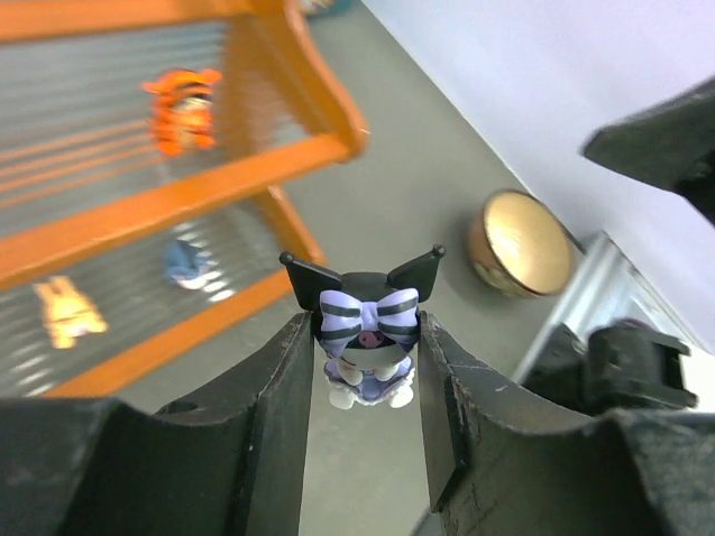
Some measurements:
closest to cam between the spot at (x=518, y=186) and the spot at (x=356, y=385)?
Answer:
The spot at (x=356, y=385)
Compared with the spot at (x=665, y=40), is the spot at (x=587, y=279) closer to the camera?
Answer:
No
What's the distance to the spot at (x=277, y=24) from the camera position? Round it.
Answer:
29 cm
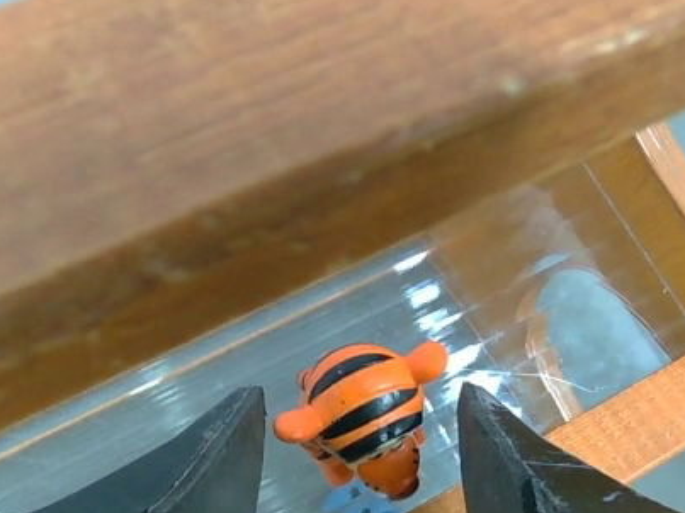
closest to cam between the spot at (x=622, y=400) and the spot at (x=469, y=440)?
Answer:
The spot at (x=469, y=440)
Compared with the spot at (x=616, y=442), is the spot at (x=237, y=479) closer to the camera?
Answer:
Yes
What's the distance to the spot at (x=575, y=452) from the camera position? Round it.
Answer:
16 cm
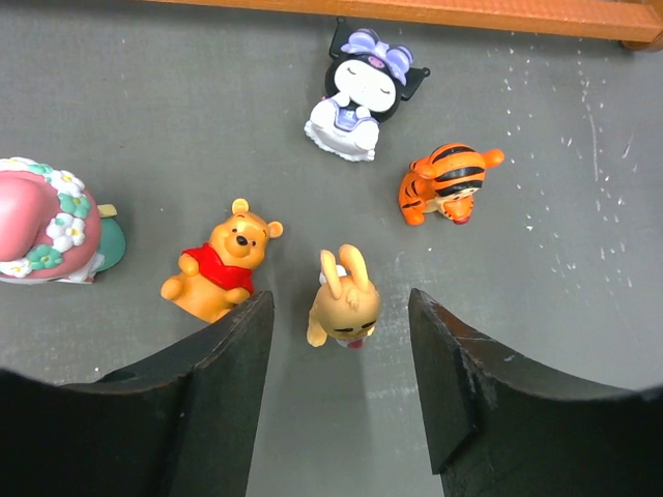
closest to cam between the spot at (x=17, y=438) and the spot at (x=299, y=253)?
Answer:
The spot at (x=17, y=438)
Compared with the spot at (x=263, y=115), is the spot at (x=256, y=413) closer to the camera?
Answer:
Yes
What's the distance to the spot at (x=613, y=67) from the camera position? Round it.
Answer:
23 cm
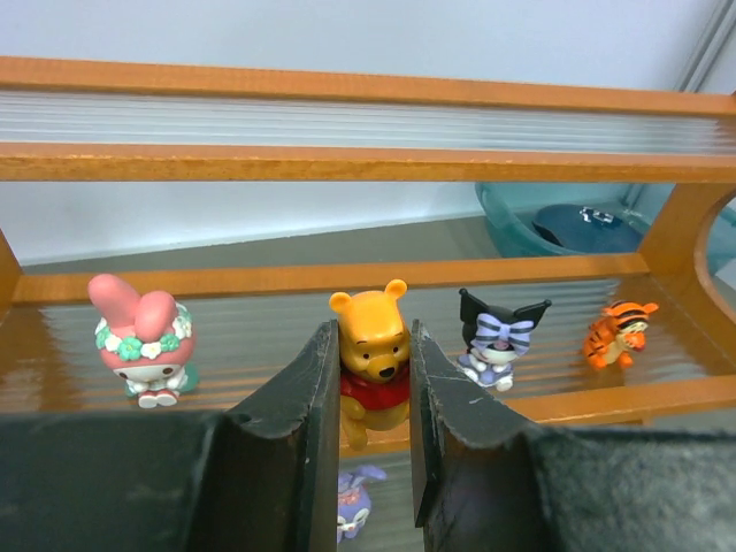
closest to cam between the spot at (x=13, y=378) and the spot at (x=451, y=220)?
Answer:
The spot at (x=13, y=378)
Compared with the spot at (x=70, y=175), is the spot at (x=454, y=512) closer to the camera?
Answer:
Yes
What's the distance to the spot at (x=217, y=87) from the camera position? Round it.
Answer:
23 cm
